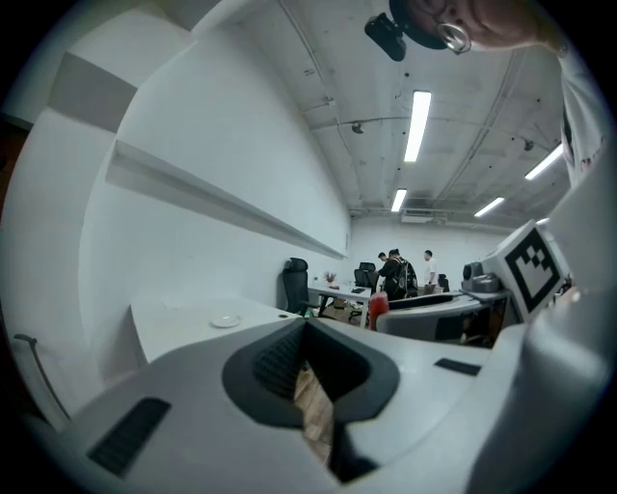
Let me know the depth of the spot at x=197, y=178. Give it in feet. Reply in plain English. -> The depth of the spot at x=197, y=178 is 2.0 ft.
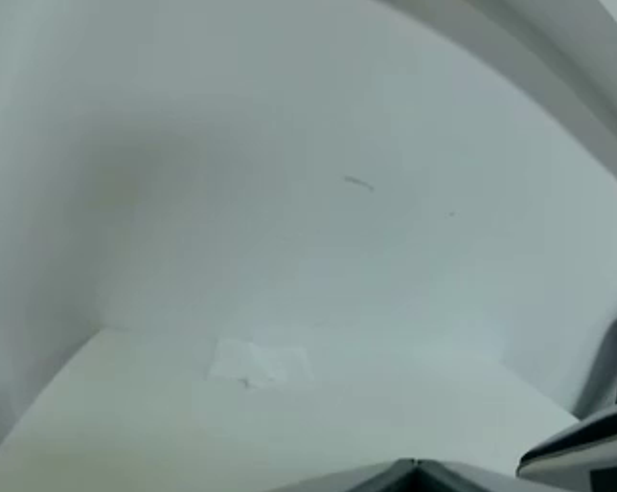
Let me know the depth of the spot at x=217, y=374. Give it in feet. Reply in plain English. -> The depth of the spot at x=217, y=374 is 1.2 ft.
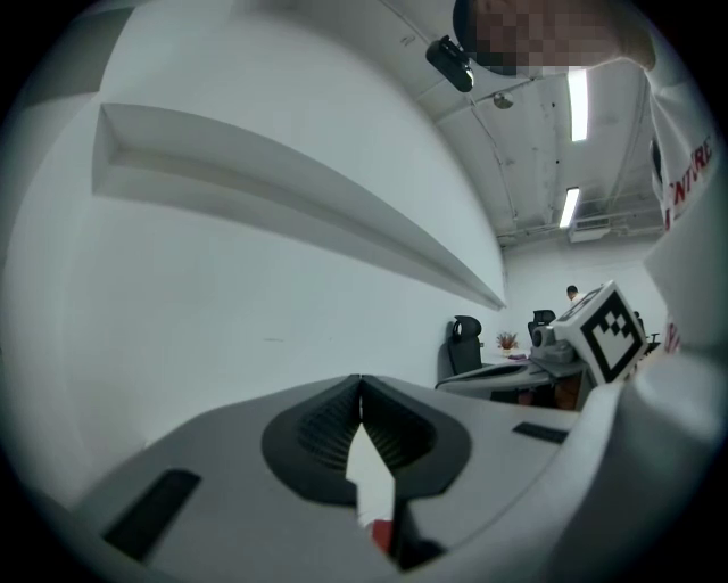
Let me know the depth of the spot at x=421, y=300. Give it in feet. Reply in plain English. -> The depth of the spot at x=421, y=300 is 2.9 ft.
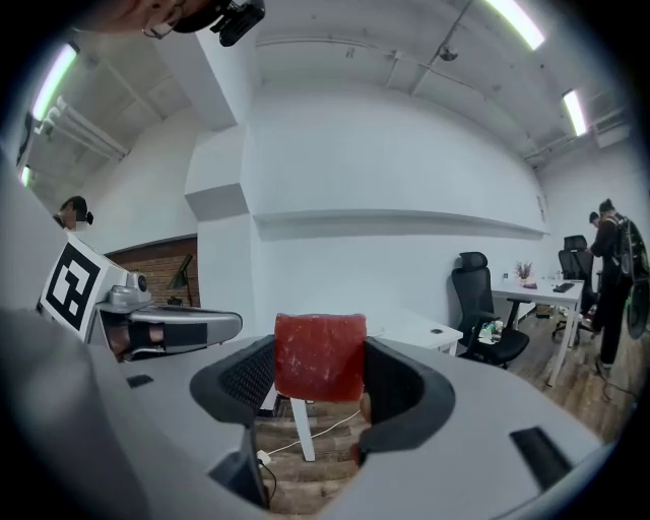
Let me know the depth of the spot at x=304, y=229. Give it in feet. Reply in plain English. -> The depth of the spot at x=304, y=229 is 3.5 ft.
